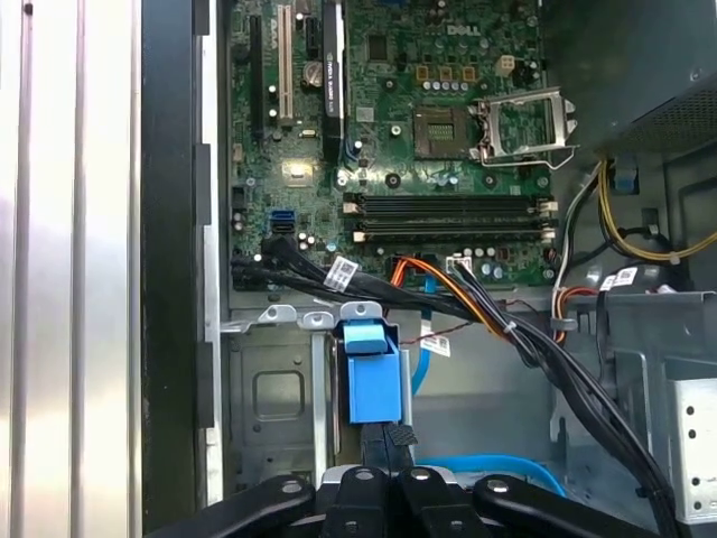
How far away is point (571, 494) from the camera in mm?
316

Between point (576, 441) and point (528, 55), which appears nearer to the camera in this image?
point (576, 441)

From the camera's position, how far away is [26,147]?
0.328 meters

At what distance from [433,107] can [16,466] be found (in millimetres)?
400

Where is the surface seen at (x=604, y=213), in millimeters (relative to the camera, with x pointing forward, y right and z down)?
(325, 183, -46)

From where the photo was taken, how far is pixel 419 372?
27.3 cm

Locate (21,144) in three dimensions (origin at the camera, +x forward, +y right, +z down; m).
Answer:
(0.328, -0.250, -0.098)

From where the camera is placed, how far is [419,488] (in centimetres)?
11.3

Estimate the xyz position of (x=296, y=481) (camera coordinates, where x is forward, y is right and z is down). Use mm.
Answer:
(112, -15, 52)

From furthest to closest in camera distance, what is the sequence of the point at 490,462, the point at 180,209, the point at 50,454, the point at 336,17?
the point at 50,454
the point at 336,17
the point at 490,462
the point at 180,209

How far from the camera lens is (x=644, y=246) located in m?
0.360

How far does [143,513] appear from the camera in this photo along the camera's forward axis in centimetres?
15.5

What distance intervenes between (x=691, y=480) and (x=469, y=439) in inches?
6.68

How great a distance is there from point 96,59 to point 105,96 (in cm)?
3.1

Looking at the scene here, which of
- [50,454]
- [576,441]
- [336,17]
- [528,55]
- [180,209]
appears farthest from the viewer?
[528,55]

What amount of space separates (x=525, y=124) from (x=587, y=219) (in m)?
0.091

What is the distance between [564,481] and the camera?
33.3 cm

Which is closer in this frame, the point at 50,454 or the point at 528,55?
the point at 50,454

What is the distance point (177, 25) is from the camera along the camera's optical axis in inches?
6.62

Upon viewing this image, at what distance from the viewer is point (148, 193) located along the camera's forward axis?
16.2cm

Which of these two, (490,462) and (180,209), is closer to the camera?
(180,209)

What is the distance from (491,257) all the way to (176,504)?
261 mm

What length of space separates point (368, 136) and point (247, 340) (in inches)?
6.99
